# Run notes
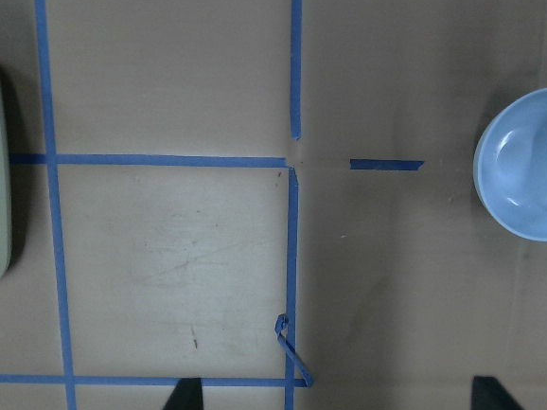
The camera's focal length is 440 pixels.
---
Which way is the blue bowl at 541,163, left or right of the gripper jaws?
Right.
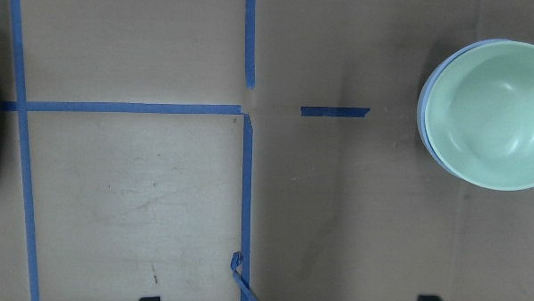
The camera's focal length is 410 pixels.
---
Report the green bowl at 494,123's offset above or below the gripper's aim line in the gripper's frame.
Up: 5.7cm.
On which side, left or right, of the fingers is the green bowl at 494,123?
Right.
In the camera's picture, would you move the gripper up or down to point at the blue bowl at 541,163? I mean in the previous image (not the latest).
Up.
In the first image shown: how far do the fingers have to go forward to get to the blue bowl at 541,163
Approx. 28.5cm.
